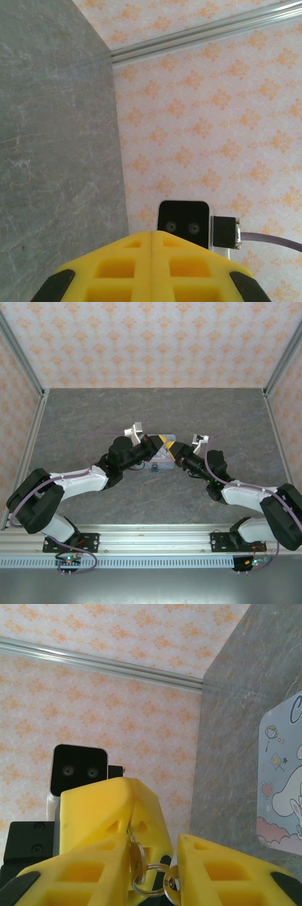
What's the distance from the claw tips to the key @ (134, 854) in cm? 0.8cm
